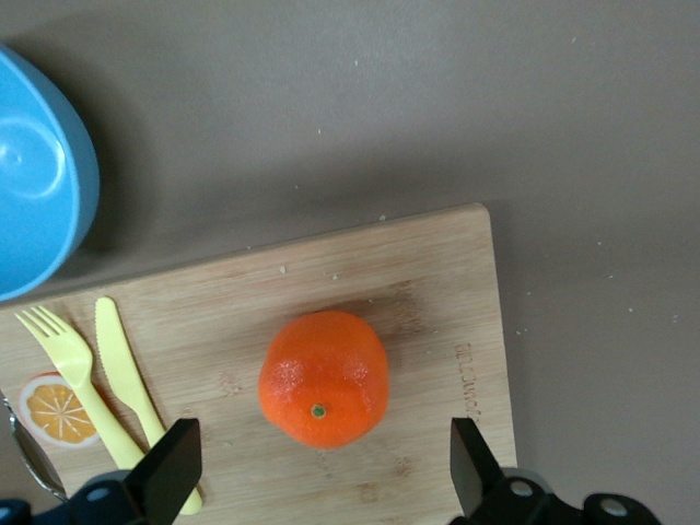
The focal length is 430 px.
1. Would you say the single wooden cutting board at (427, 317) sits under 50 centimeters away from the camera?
yes
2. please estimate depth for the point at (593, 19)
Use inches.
Depth: 8.7 inches.
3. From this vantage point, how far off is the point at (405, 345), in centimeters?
Roughly 26.8 centimeters.
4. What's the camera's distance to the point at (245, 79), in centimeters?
Maybe 22.9 centimeters.
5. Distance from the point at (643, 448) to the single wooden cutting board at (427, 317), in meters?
The distance is about 0.206 meters.
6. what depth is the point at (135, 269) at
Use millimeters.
The point at (135, 269) sits about 264 millimeters away.
